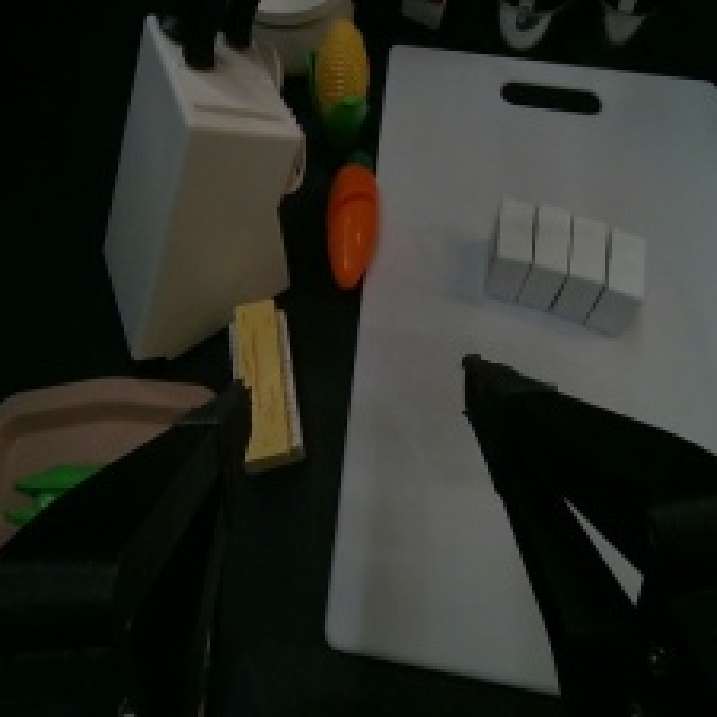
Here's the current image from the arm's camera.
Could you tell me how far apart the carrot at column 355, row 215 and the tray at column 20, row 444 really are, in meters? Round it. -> 0.23
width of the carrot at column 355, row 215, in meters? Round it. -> 0.03
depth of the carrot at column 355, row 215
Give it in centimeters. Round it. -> 33
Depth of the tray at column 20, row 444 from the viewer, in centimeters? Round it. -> 30
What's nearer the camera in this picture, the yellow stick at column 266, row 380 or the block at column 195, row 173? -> block
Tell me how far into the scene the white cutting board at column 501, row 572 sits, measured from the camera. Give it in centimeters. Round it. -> 27
